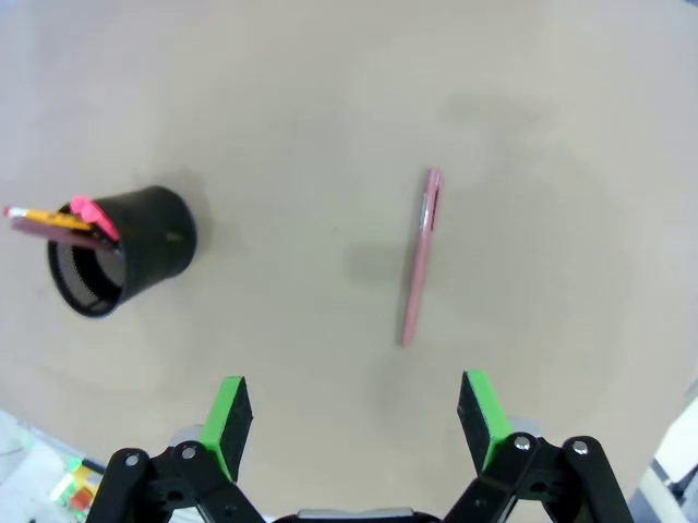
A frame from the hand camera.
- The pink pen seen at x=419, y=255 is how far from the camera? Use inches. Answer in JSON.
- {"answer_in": 11.6}
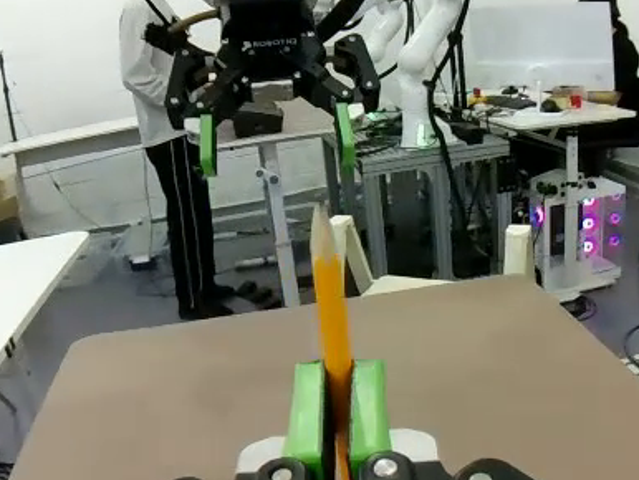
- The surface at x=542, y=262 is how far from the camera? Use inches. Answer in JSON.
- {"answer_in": 103.2}
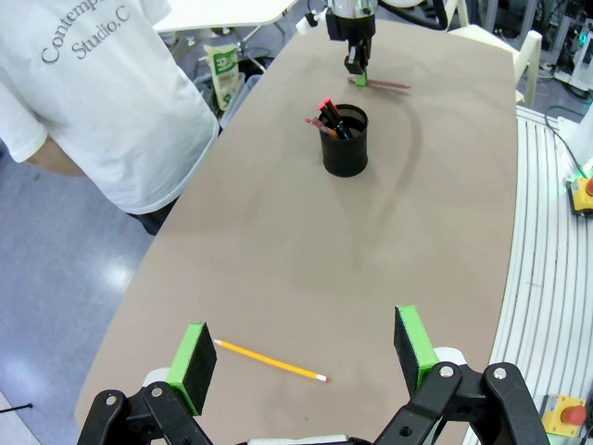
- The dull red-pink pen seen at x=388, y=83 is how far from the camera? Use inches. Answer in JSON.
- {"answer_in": 26.8}
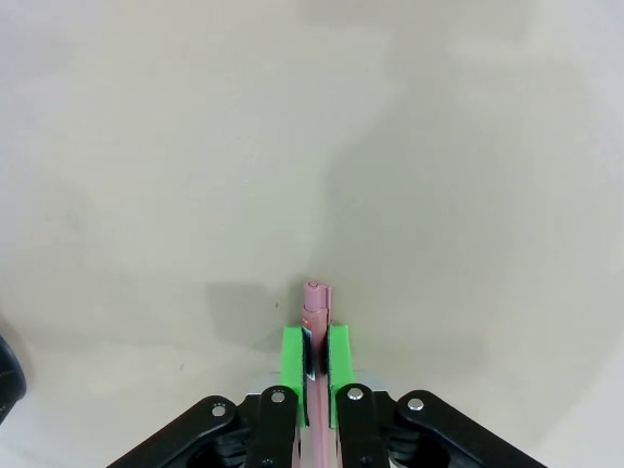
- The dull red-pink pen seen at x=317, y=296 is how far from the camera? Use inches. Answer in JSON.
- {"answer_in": 5.8}
